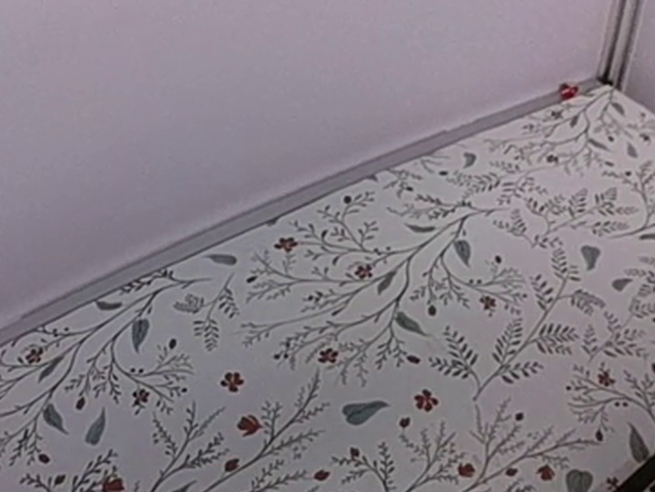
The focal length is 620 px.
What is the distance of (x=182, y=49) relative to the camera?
1.524ft

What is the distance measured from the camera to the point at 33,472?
39.1 centimetres

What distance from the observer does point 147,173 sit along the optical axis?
515mm

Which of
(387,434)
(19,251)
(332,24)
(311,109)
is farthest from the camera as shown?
(311,109)

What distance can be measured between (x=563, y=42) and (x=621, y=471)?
53.1 centimetres

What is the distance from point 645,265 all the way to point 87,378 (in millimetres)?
485

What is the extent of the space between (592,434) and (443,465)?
0.369 feet

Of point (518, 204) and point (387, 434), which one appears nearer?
point (387, 434)

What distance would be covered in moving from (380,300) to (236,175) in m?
0.184

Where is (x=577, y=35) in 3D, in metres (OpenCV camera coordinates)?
(0.314, -0.272, 0.714)

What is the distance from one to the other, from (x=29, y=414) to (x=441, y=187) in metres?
0.419

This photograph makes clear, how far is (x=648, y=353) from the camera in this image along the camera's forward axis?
44.4 cm

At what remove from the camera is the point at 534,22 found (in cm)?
65.9

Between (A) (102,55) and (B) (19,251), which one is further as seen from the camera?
(B) (19,251)

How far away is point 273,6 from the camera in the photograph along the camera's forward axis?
483 millimetres

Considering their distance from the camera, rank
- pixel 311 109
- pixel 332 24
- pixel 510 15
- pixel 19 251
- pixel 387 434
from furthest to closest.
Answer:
pixel 510 15, pixel 311 109, pixel 332 24, pixel 19 251, pixel 387 434

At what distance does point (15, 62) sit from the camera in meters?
0.393

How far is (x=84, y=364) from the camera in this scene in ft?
1.507

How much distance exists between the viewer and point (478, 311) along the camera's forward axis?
481mm

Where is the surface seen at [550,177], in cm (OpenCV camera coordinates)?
(22.5, -7.3, 59.9)

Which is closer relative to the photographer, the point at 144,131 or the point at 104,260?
the point at 144,131

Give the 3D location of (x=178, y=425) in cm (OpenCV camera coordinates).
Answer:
(-10.6, 12.7, 41.9)

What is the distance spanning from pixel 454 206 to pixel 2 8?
417 millimetres
